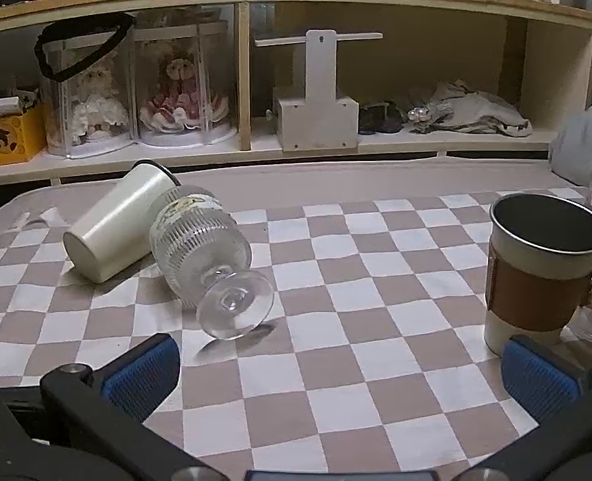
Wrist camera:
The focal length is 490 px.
Comparing how far the spot at column 40, row 16 and the spot at column 359, row 402 are from the camera, the nearer is the spot at column 359, row 402.
The spot at column 429, row 164 lies at roughly 81.3 centimeters from the camera.
From where the picture was taken, the spot at column 364, row 281 is about 41.2 centimeters away.
The spot at column 137, row 237 appears at a camera distance of 40.9 centimeters.
Along the camera's viewing axis, the spot at column 478, row 452 is 25.5 centimeters out.
Straight-line distance, the spot at column 302, row 241 to the spot at column 364, row 281: 8.6 centimeters.
Along the camera's viewing axis, the spot at column 302, row 241 is 47.2 centimeters out.
